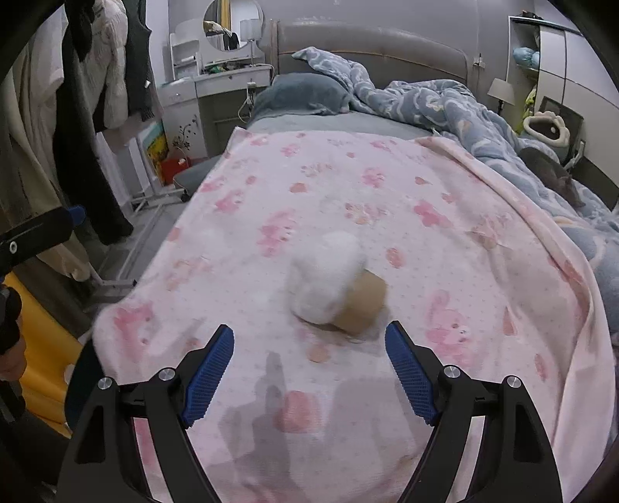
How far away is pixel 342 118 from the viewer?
28.07 inches

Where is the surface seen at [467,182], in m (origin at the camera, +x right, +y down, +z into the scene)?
(0.239, -0.118, 0.288)

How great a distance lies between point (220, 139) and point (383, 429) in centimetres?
190.0

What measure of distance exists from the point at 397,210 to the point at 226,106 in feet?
5.35

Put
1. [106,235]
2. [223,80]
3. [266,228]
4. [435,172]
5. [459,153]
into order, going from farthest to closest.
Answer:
[223,80]
[106,235]
[435,172]
[459,153]
[266,228]

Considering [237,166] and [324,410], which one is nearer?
[324,410]

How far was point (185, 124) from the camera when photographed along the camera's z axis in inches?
48.91

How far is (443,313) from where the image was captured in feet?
0.58

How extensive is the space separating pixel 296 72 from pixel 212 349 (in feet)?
5.15

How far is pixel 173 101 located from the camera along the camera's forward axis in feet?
3.59

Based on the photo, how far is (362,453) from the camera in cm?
10.4

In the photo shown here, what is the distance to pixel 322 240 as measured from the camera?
169 mm

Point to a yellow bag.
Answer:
(43, 360)

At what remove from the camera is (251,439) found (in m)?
0.11

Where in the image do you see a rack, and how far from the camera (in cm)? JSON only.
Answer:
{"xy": [149, 201], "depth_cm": 114.4}

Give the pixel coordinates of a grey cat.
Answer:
(549,174)

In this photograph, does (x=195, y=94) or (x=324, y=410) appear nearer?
(x=324, y=410)

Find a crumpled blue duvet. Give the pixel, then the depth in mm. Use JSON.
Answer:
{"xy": [445, 105], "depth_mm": 490}

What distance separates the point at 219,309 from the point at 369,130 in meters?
0.65

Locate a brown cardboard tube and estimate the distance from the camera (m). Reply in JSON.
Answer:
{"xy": [364, 304], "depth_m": 0.137}

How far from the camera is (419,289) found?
0.642 ft

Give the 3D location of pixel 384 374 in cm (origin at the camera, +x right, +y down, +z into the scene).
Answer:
(5.2, 7.8, 14.4)
